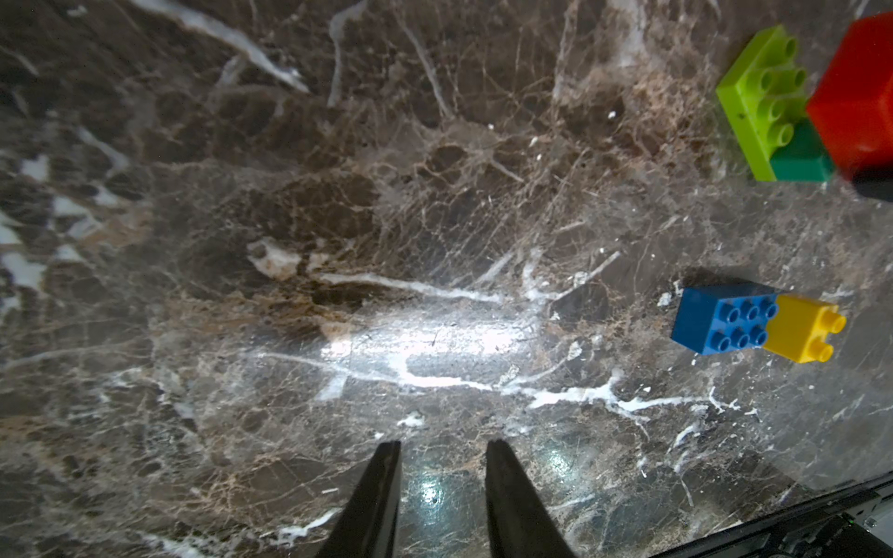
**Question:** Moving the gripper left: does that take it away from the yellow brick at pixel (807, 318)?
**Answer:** Yes

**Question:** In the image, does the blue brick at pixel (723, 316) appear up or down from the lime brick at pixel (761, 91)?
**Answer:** Down

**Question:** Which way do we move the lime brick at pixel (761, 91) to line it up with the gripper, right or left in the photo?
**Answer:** Left

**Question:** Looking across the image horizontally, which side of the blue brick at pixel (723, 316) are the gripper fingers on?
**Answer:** Left

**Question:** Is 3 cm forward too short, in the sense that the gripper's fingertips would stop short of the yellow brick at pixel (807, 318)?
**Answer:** Yes

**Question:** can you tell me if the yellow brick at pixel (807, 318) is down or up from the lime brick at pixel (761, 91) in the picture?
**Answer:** Down

